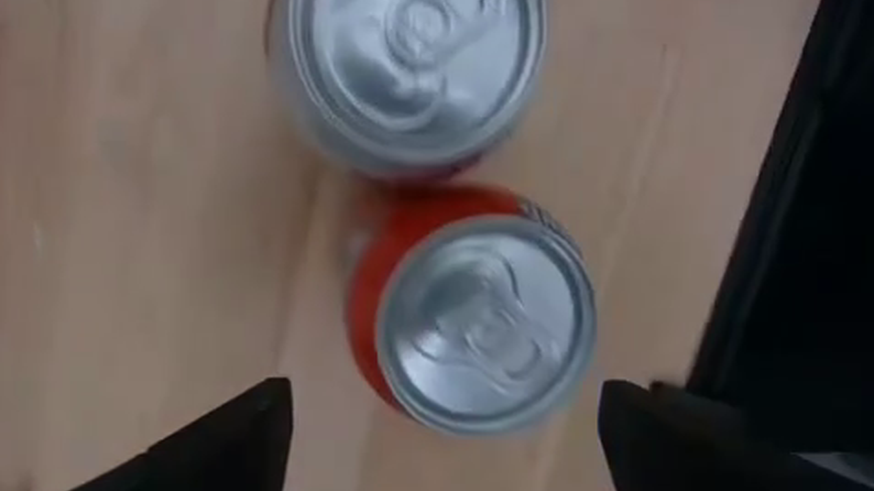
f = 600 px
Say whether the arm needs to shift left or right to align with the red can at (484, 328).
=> right
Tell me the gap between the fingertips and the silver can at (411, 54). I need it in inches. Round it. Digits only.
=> 3
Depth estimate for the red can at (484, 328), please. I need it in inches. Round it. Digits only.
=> 5
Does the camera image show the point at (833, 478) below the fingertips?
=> yes
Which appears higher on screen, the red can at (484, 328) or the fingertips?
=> the red can at (484, 328)
